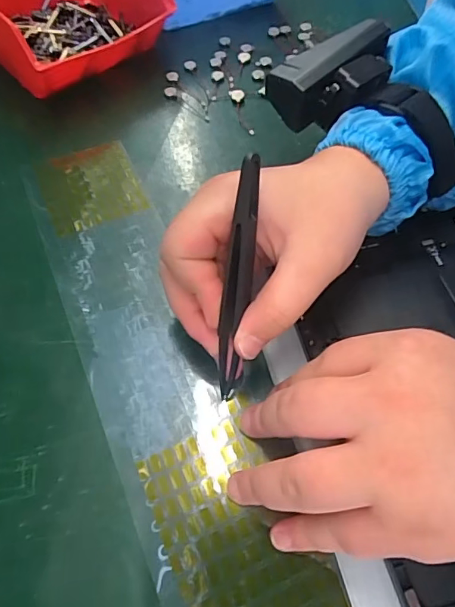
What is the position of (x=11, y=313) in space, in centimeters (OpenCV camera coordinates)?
(-11.7, 0.4, 26.0)

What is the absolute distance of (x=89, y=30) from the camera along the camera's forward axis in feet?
1.250

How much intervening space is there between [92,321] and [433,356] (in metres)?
0.170

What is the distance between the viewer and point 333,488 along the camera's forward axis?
16.5cm

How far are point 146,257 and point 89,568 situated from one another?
157 mm

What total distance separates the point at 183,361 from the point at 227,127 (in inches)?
7.18

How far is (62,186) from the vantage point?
1.012 ft

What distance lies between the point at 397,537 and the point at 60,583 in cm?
13.3

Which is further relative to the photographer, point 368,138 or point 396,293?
point 396,293

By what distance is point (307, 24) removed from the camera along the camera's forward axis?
15.82 inches

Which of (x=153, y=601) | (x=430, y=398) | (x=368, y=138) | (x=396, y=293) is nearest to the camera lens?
(x=430, y=398)

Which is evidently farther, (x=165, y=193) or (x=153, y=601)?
(x=165, y=193)

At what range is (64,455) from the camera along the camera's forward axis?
222mm

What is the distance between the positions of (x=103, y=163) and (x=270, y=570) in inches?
10.13

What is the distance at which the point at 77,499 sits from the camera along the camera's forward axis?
0.697 feet

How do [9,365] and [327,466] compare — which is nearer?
[327,466]

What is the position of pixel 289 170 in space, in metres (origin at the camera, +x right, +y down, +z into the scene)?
(0.028, -0.061, 0.215)

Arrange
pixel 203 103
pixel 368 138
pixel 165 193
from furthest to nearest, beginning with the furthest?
1. pixel 203 103
2. pixel 165 193
3. pixel 368 138

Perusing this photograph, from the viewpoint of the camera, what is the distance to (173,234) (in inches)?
8.08

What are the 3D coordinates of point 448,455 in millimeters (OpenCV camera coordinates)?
(69, 47, 152)

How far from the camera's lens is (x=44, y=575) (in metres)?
0.199

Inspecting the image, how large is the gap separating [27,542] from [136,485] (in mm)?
49

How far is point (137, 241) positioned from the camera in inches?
11.19
